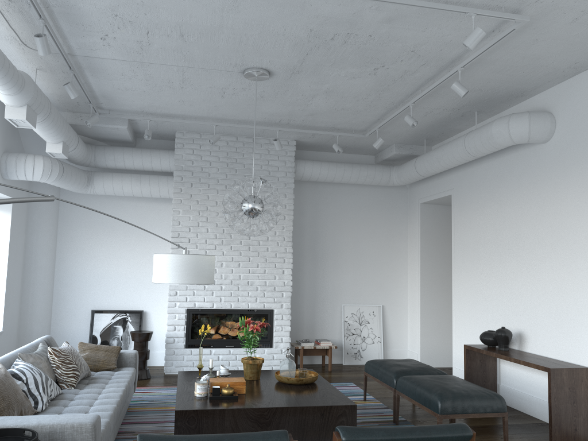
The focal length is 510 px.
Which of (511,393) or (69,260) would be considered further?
(69,260)

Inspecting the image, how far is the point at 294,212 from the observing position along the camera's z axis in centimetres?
773

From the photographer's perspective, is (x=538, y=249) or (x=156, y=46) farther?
(x=538, y=249)

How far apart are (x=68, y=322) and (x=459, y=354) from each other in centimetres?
520

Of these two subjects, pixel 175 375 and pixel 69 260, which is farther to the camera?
pixel 69 260

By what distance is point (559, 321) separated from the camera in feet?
15.6

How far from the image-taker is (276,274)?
23.0 ft

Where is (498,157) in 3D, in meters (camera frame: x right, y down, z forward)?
(2.33, -0.72, 5.81)

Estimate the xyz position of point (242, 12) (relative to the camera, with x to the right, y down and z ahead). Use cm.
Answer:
(-37, -151, 368)

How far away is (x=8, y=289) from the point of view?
6.10 meters

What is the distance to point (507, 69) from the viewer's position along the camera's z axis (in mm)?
4591

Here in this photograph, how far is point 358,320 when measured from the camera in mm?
7735

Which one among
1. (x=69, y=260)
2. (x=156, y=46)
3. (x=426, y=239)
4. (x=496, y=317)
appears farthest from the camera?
(x=426, y=239)

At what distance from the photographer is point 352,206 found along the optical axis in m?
7.93

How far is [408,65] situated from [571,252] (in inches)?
88.9

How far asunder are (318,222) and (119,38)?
4326mm

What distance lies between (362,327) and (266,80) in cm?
426

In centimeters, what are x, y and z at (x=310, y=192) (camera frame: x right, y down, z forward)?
(25, -44, 781)

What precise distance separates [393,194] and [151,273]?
3.88 metres

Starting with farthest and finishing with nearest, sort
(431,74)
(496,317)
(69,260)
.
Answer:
1. (69,260)
2. (496,317)
3. (431,74)

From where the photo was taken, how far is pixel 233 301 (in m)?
6.83

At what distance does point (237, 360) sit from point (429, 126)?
3.94 meters

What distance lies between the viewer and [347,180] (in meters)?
7.51
